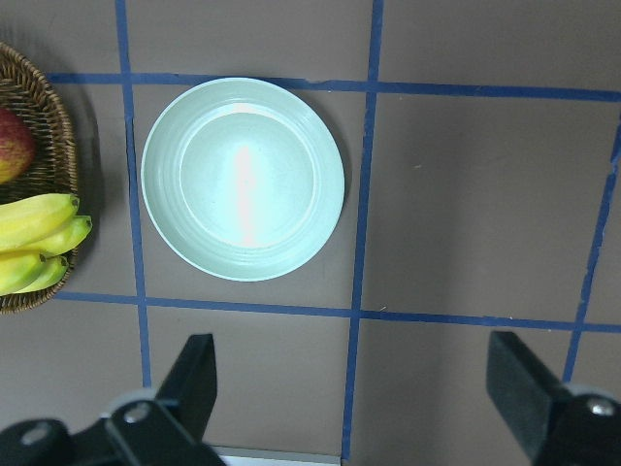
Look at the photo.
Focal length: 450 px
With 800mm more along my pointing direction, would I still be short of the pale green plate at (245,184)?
No
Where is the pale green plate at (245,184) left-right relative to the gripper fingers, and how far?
Left: 92mm
